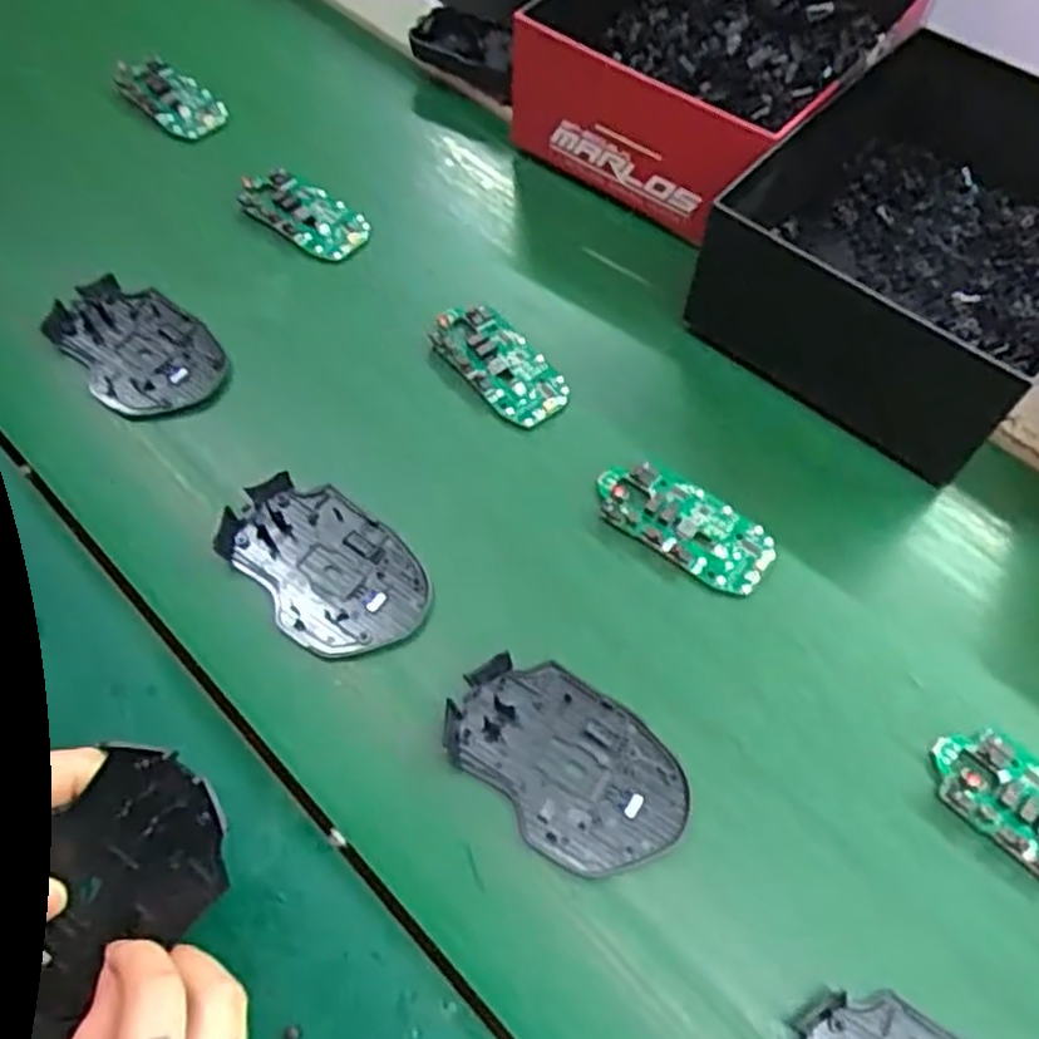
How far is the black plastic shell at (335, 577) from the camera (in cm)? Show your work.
Opposite edges: (253, 485), (395, 645)
Real size ≈ 11.2 cm
Size in pixels = √((395 − 253)² + (645 − 485)²) = 214 px
Focal length ≈ 860 px
Distance = focal length × real size / size in pixels = 860 × 11.2 / 214 = 45.0 cm
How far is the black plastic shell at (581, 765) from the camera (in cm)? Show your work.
Opposite edges: (473, 670), (657, 855)
Real size ≈ 12.1 cm
Size in pixels = √((657 − 473)² + (855 − 670)²) = 261 px
Distance = focal length × real size / size in pixels = 860 × 12.1 / 261 = 39.9 cm
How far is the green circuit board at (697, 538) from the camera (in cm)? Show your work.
Opposite edges: (602, 473), (763, 576)
Real size ≈ 10.2 cm
Size in pixels = √((763 − 602)² + (576 − 473)²) = 191 px
Distance = focal length × real size / size in pixels = 860 × 10.2 / 191 = 45.9 cm
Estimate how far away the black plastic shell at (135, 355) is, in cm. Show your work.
Opposite edges: (89, 282), (191, 410)
Real size ≈ 9.9 cm
Size in pixels = √((191 − 89)² + (410 − 282)²) = 164 px
Distance = focal length × real size / size in pixels = 860 × 9.9 / 164 = 51.9 cm
